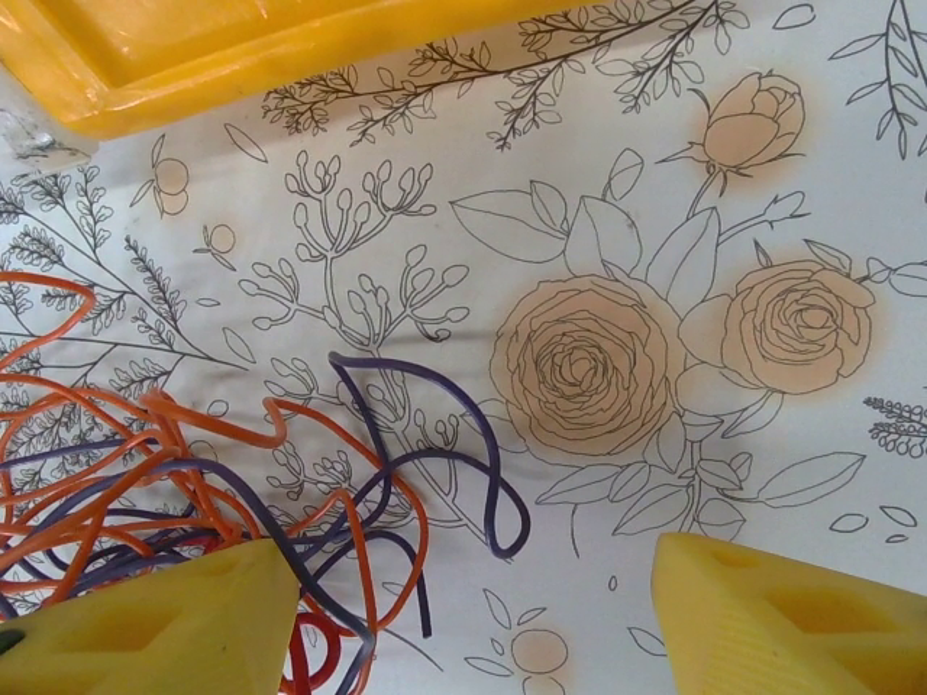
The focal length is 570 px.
Looking down the gripper's axis, the fingertips are behind the yellow plastic bin near (113, 68) by 1.4 inches.
To face the yellow plastic bin near (113, 68) head-on, the hand should translate 2.4 inches to the left and 2.9 inches up.
